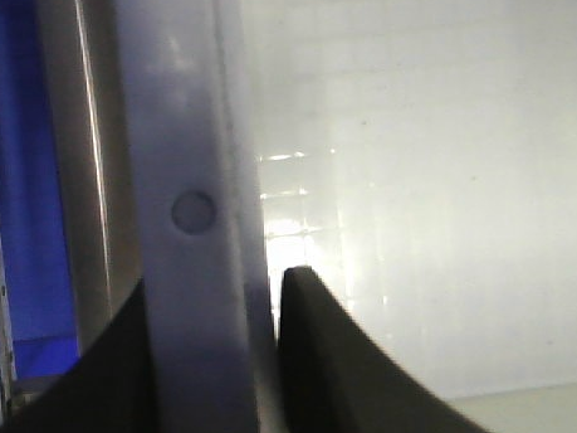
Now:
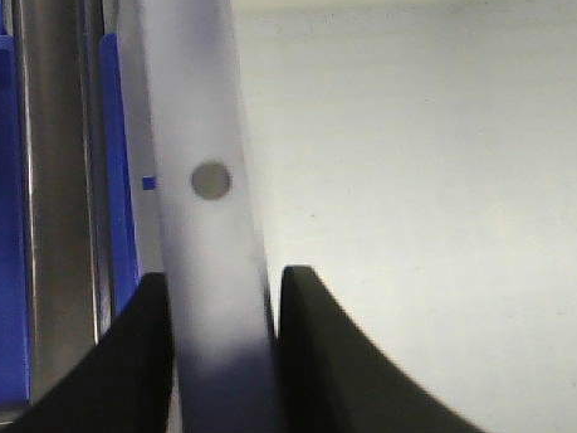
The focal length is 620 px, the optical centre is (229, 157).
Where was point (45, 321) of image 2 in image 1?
[91, 313]
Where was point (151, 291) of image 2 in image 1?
on the gripper
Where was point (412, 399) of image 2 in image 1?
on the gripper
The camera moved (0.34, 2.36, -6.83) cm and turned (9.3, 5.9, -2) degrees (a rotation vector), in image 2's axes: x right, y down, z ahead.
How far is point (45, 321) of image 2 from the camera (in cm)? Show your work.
In image 1: (91, 313)
Lens distortion: small
Corrected for the turn = (91, 313) rotated by (-9.3, -5.9, 2) degrees = (4, 426)
Parallax in y = 426 - 321 = 105 px
Pixels from centre = 426 - 157 = 269 px
Depth = (focal length · move down - pixels from centre · move ahead) / parallax = (620 · 2.36 - 269 · (-6.83)) / 105 = (1463.2 - (-1837.27)) / 105 = 3300.47 / 105 = 31.4 cm
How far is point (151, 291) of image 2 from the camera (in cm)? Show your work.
In image 1: it moves with the camera, so can't triangulate
Depth by eye ≈ 10.5 cm
